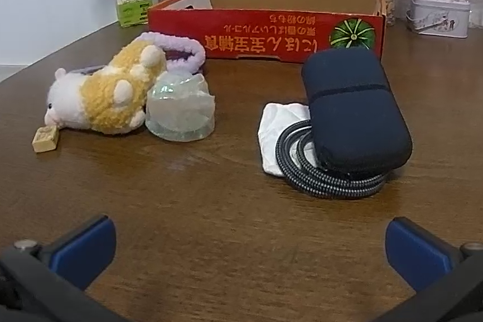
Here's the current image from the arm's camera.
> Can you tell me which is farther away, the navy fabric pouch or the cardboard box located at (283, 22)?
Probably the cardboard box.
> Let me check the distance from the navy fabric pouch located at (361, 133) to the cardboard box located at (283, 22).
It comes to 26.8 centimeters.
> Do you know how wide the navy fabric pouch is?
The navy fabric pouch: about 6.9 centimeters.
